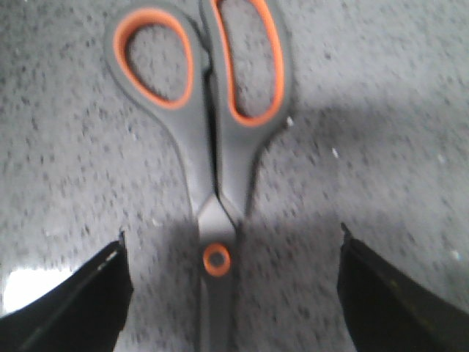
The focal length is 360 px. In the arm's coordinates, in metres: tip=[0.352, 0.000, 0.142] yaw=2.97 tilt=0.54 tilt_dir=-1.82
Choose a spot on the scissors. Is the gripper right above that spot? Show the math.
Scissors: pixel (218, 174)
Spot straight below the gripper: (235, 259)
Error right in the image ≈ -0.006 m
Error up in the image ≈ 0.035 m
Image right, in the arm's axes = (cos(yaw), sin(yaw)) = (cos(2.97), sin(2.97)) = (-0.985, 0.171)
Image up, in the arm's axes = (-sin(yaw), cos(yaw)) = (-0.171, -0.985)
Move = error right × image right + error up × image up = -0.006 × (-0.985, 0.171) + 0.035 × (-0.171, -0.985) = (0.000, -0.036) m
New position = tip + move = (0.352, 0.000) + (0.000, -0.036) = (0.352, -0.036) m
Length of the move = √(0.000² + (-0.036)²) = 0.036 m
Lined up (within 0.02 m)? 0.036 ≥ 0.02, so no
